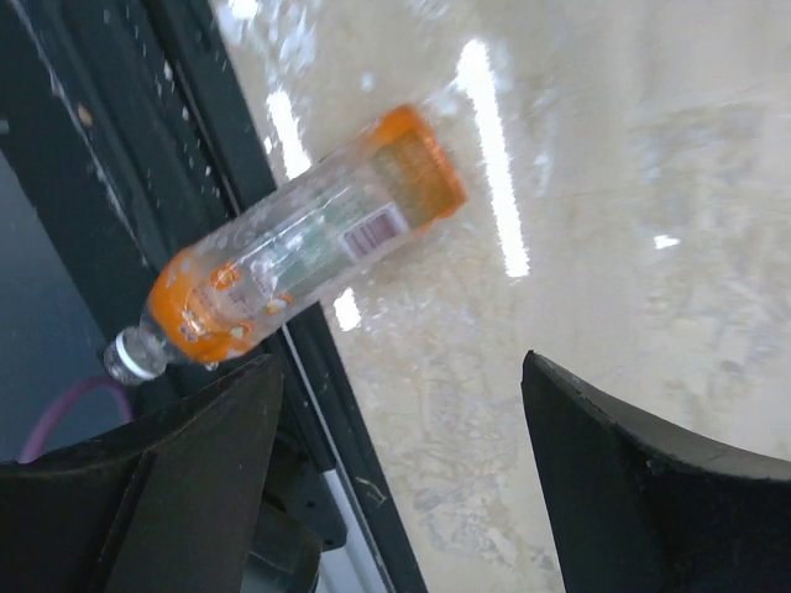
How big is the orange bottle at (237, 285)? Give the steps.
Actual size: about 21.9 cm
Opposite edges: (108, 372), (441, 149)
Size in the image = sqrt((441 - 108)^2 + (372 - 149)^2) = 401 px
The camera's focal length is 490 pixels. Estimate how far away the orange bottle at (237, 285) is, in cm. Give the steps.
Distance from the camera = focal length * actual size / size in the image = 490 * 21.9 / 401 = 26.8 cm
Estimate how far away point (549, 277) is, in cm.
32.6
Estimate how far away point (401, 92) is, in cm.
28.4
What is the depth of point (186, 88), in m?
0.280
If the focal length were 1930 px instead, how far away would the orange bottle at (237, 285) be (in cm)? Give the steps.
Distance from the camera = focal length * actual size / size in the image = 1930 * 21.9 / 401 = 105.4 cm
